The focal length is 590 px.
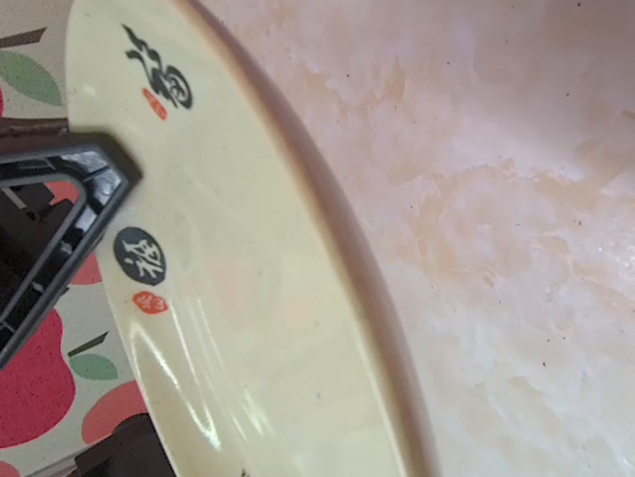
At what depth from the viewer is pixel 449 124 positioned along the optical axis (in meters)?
0.253

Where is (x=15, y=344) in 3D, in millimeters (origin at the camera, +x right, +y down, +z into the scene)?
(-87, 29, 201)

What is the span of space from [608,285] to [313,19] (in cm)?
21.2

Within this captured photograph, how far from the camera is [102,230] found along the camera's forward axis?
7.22 inches

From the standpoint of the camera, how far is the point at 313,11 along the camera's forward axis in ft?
1.073

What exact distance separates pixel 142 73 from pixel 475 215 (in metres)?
0.155

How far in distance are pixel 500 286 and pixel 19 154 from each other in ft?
0.590

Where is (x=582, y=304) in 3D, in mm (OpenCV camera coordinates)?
(102, 23, 212)

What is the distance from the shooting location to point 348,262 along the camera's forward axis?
76 mm

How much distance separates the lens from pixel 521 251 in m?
0.233

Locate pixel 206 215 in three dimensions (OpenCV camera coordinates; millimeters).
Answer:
(-26, -6, 159)

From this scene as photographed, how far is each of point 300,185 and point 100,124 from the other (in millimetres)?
109

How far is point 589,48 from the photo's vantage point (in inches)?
7.12

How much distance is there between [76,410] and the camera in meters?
0.817

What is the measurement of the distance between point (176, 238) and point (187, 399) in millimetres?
51

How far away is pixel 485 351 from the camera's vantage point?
0.892ft

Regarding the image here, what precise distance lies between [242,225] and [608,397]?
0.512 feet

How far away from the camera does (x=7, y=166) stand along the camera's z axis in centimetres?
17.7
